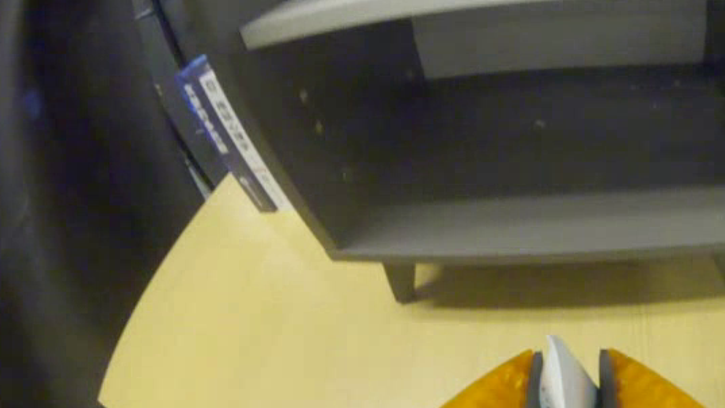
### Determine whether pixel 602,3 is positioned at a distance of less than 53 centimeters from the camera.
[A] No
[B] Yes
B

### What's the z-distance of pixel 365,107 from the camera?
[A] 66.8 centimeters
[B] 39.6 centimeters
B

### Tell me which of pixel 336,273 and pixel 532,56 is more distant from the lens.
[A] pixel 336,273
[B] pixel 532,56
A

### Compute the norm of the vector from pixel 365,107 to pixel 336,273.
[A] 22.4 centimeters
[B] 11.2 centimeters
A

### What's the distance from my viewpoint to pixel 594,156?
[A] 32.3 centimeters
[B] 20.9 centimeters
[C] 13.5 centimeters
A

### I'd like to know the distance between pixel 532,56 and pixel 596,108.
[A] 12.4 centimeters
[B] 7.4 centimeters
A

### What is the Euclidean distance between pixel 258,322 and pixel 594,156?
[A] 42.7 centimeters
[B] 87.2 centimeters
A

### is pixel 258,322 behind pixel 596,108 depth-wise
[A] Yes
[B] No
A

